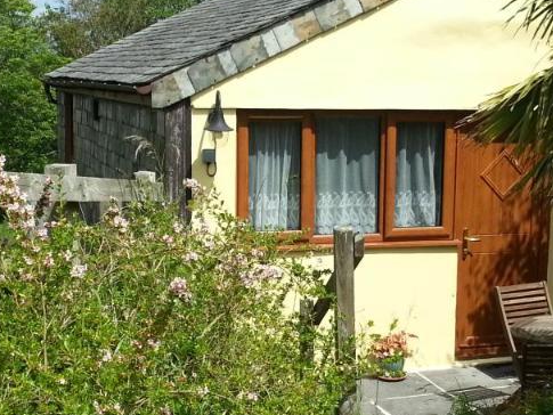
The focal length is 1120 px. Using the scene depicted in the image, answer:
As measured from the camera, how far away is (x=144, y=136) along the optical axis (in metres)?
10.5

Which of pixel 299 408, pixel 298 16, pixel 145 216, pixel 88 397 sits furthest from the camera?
pixel 298 16

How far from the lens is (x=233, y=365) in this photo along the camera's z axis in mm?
5713

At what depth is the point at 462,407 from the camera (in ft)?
28.9

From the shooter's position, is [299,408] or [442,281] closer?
[299,408]

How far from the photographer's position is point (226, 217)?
6.83m

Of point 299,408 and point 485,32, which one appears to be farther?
point 485,32

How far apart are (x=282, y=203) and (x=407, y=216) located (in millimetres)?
1317

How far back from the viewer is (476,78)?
1080cm

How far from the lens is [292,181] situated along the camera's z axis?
1046 centimetres

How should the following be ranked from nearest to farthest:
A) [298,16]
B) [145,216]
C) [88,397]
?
[88,397] → [145,216] → [298,16]

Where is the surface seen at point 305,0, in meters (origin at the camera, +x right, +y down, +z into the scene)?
(0.26, -1.88, 10.32)

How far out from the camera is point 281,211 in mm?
10452

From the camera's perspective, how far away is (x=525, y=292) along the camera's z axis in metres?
10.9

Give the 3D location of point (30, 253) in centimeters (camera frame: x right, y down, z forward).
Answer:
(-105, 20, 478)

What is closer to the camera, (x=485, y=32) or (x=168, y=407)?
(x=168, y=407)

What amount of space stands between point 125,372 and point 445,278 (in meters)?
7.02

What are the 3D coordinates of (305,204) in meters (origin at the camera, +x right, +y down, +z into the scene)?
(0.27, -0.02, 10.42)

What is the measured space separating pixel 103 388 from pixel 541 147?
489 cm

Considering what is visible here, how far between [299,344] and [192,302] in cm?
130

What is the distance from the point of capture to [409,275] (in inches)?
427

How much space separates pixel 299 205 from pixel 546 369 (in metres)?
2.79

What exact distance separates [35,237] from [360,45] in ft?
19.1
